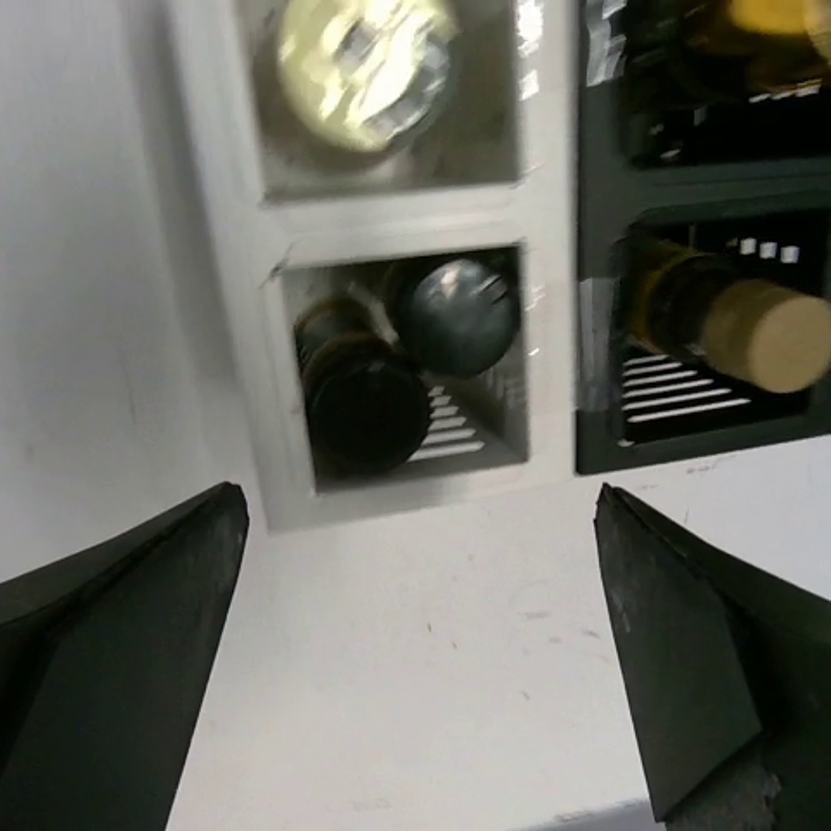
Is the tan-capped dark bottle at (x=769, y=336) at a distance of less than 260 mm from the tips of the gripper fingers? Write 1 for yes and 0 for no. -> 1
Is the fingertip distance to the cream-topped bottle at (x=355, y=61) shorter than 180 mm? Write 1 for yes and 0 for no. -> 1
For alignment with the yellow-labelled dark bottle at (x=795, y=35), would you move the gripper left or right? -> right
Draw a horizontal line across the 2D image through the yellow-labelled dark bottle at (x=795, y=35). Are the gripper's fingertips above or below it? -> below
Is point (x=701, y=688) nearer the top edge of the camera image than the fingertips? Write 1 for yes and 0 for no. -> 0
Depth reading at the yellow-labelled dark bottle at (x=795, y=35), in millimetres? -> 145
